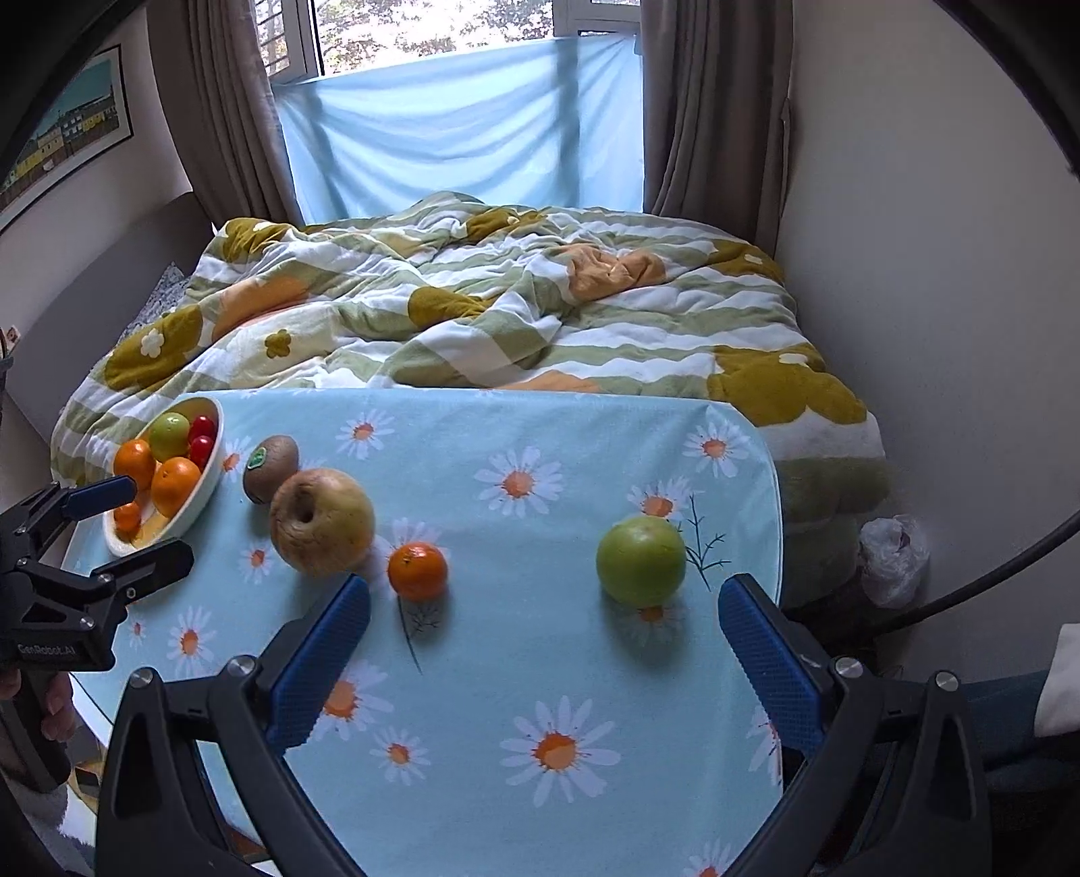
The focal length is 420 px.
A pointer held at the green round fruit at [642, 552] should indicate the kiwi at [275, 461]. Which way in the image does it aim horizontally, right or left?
left

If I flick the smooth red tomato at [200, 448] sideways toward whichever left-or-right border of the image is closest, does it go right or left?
left

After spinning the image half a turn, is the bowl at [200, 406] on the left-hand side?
no

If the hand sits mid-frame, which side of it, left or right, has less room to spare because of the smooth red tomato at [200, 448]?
left

